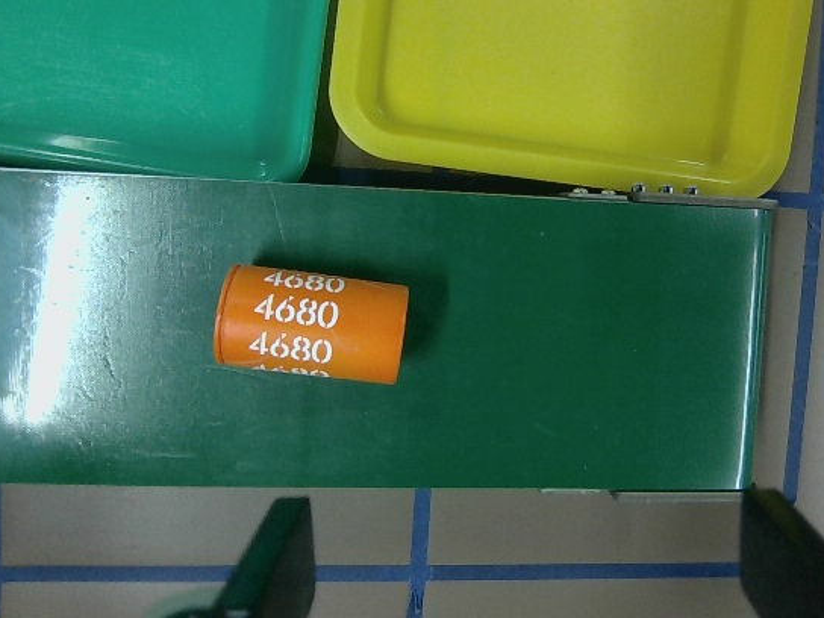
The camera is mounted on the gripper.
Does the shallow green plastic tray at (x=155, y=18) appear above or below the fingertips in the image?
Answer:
above
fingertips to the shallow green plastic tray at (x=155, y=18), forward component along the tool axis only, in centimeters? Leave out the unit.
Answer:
24.6
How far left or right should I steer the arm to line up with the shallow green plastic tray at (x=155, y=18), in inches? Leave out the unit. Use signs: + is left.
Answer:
7.3
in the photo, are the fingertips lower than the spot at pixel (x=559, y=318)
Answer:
yes
